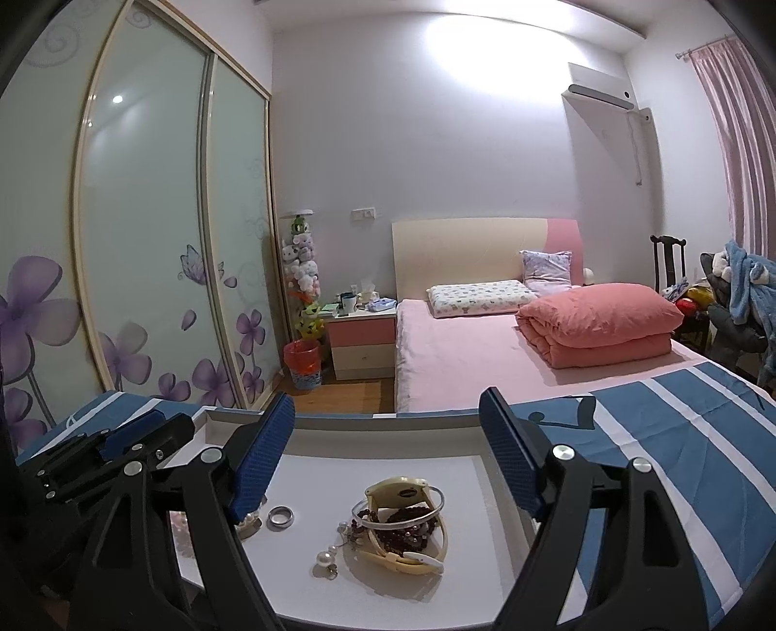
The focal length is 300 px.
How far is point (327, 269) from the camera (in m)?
2.205
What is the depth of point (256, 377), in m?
1.740
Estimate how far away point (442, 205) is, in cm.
205.2
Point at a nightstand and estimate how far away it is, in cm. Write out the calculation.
Position in the image: (362, 338)
Edges: (360, 310), (364, 379)
Apparent size = √((364 - 360)² + (379 - 310)²) = 69 px
Physical size ≈ 47.1 cm
Distance = focal length · physical size / apparent size = 300 · 47.1 / 69 = 204.8 cm
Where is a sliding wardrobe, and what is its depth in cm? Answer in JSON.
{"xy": [138, 263], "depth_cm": 84.8}
